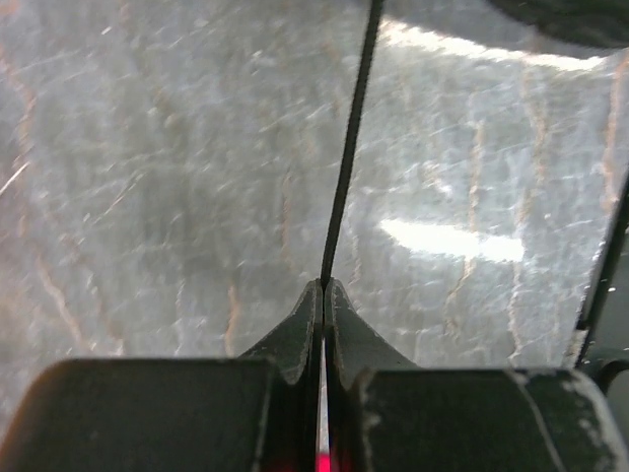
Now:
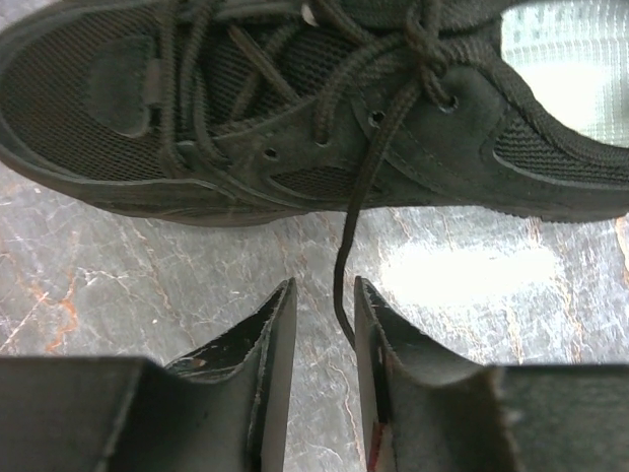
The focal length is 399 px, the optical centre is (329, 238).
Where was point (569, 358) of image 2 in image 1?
[519, 202]
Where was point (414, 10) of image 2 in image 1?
out of view
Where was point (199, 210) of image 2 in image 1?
out of view
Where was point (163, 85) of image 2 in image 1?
out of view
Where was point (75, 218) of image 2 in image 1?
out of view
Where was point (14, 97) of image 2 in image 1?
out of view
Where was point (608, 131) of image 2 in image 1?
out of view
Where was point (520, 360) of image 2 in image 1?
[471, 189]
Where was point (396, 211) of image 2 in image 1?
out of view
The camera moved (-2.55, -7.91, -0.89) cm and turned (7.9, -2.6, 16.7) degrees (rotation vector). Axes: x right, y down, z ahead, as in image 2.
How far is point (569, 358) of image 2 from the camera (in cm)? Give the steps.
Same point in image 1: (519, 202)
Lens distortion: small
With the camera's turn undone = (519, 202) rotated by (-7.9, 2.6, -16.7) degrees = (528, 200)
Parallax in y = 200 - 358 = -158 px
Pixels from centre = 200 - 238 = -38 px
Depth = (focal length × move down - pixels from centre × move ahead) / parallax = (399 × (-7.91) - (-38) × (-0.89)) / (-158) = (-3156.09 - 33.82) / (-158) = -3189.91 / (-158) = 20.2 cm
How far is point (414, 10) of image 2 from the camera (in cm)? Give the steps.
Same point in image 1: out of view, so can't triangulate
Estimated depth ≈ 8.1 cm
